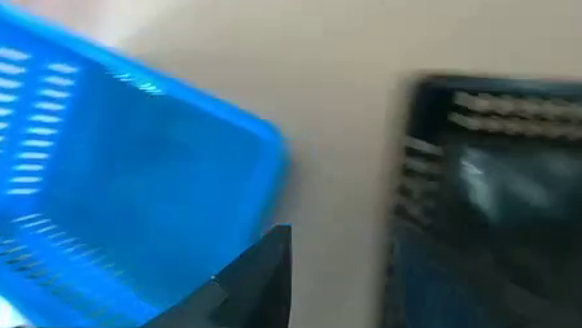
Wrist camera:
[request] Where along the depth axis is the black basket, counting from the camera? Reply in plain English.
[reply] I'd estimate 18.3cm.
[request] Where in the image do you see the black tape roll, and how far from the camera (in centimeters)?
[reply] This photo doesn't show any black tape roll.
